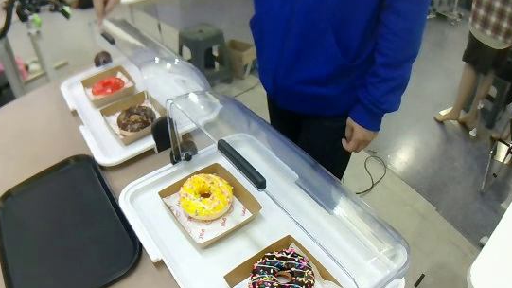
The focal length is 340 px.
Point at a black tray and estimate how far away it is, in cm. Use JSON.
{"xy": [67, 242], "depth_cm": 57.7}
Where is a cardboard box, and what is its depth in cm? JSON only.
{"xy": [214, 228], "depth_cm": 58.0}
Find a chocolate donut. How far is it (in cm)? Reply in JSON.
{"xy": [290, 265], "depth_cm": 48.8}
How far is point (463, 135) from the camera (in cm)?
208.7
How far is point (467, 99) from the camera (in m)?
1.962
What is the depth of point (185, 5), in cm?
282.0
